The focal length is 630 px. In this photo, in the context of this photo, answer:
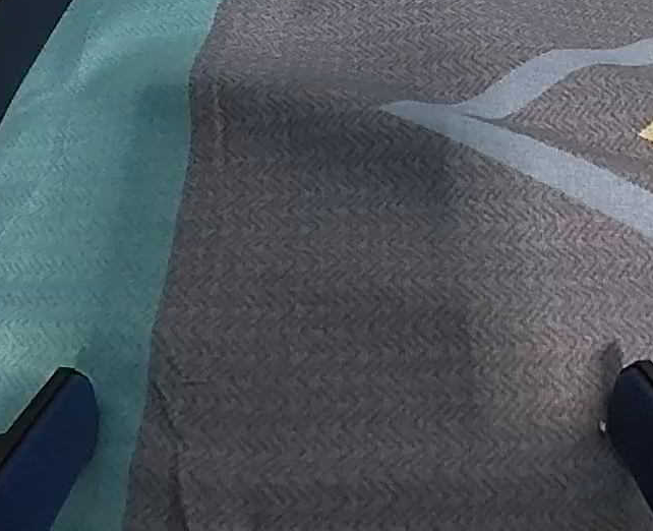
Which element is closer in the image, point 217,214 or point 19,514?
point 19,514

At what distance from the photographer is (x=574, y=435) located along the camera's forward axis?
0.354ft

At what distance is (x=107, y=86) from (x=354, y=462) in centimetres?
11.8

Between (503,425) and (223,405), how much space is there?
52mm

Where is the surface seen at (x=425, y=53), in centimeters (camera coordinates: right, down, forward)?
(2.6, -5.6, 15.7)

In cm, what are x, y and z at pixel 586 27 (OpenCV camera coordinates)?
(7.6, -6.9, 16.3)

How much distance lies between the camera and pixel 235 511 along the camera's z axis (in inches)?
4.11

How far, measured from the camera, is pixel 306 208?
0.136 meters

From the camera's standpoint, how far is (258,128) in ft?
0.484

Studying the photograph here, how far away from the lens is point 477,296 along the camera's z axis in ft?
0.404

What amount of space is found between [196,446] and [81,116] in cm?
9.5

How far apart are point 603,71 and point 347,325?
99 mm

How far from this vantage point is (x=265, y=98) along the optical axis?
15.2 centimetres

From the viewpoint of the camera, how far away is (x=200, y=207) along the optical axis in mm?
138

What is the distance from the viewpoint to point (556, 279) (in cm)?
12.3

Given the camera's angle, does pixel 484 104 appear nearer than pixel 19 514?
No

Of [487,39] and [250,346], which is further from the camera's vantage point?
[487,39]

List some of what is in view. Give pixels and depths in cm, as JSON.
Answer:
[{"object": "bedspread", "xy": [409, 150], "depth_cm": 14.0}]
